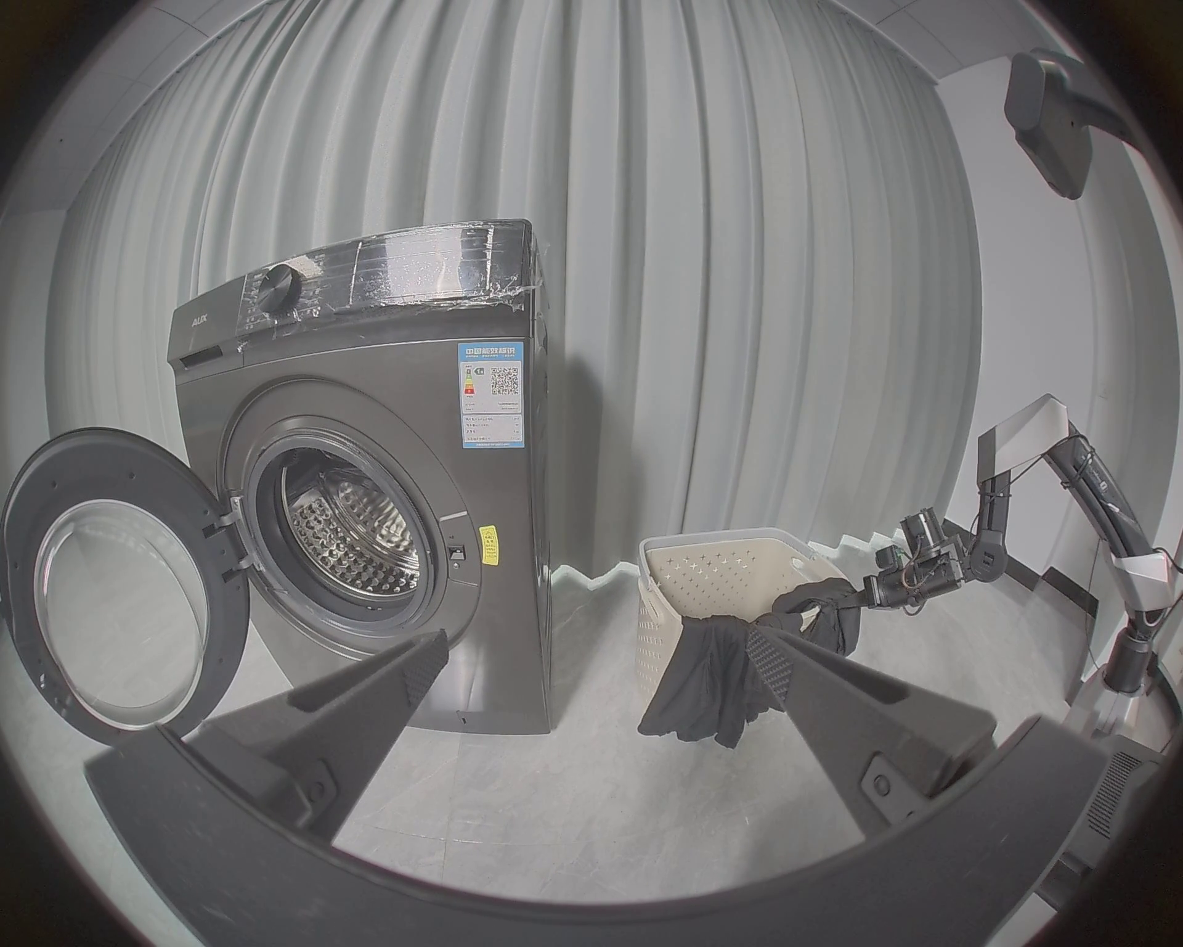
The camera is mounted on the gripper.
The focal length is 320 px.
- The blue-and-white rectangular sticker at (493, 393) length?
- 111 mm.
- Could you tell me how far apart the cream laundry basket and the pale curtain really are?
- 914 mm.
- Depth check: which is nearer the camera, the small yellow sticker at (489, 544) or the washing machine?
- The washing machine.
- the steel drum vs the blue-and-white rectangular sticker at (493, 393), which is further away
- The steel drum.
